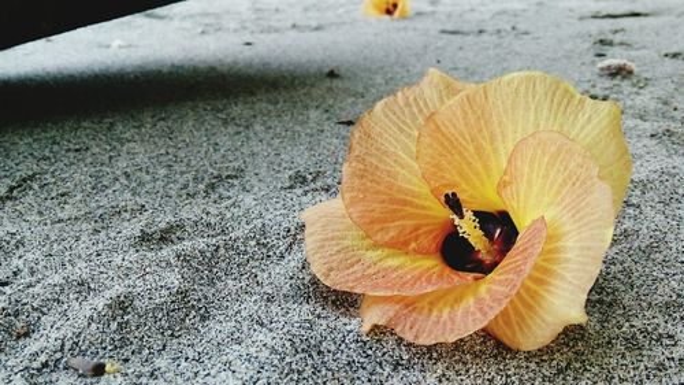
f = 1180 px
The width across the flower center @ x=476, y=237 works out to 2 cm.
To fit around the yellow hibiscus flower @ x=475, y=210, the fingers should spread 9 cm.
In this image, the depth of the yellow hibiscus flower @ x=475, y=210 is roughly 33 cm.
The orange-tinged petal @ x=567, y=239 is at a depth of 30 cm.
